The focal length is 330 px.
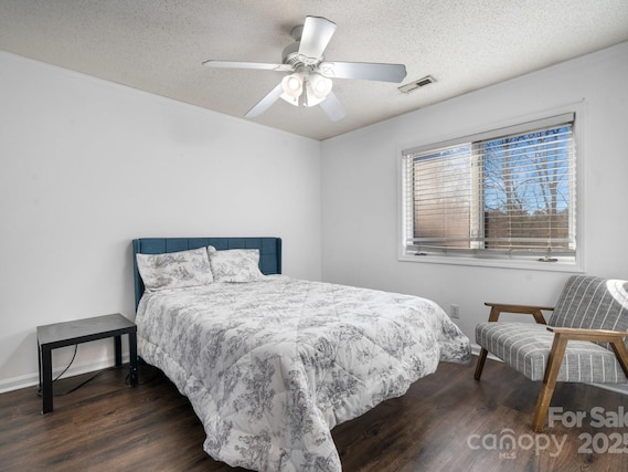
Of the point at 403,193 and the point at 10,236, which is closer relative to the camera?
the point at 10,236

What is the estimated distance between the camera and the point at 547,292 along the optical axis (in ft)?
9.22

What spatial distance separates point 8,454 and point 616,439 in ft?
10.8

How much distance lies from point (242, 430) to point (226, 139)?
10.2 ft

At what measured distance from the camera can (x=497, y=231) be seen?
3156mm

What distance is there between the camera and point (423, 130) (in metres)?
3.62

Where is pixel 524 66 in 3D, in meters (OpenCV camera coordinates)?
(1.72, -1.38, 2.73)

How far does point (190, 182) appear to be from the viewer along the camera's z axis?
3.49 m

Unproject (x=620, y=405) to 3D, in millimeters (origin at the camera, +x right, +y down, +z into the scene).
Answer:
(2052, 1130, 2248)

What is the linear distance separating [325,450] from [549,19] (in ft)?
9.14

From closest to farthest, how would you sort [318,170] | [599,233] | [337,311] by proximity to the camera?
[337,311], [599,233], [318,170]

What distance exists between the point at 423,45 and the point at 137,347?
10.6 ft

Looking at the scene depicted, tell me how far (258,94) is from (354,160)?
1.60m

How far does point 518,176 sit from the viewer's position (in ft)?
9.89

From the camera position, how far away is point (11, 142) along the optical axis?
2500 mm

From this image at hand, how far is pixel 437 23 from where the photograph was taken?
7.11 ft

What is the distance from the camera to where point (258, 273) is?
3.52 metres

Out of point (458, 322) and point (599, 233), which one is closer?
point (599, 233)

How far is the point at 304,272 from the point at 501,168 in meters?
2.65

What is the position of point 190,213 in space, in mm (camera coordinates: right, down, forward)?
(-1309, -233, 3486)

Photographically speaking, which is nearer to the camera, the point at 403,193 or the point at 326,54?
the point at 326,54

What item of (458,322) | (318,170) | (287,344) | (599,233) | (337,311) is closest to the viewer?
(287,344)

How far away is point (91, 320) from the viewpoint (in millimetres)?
2749
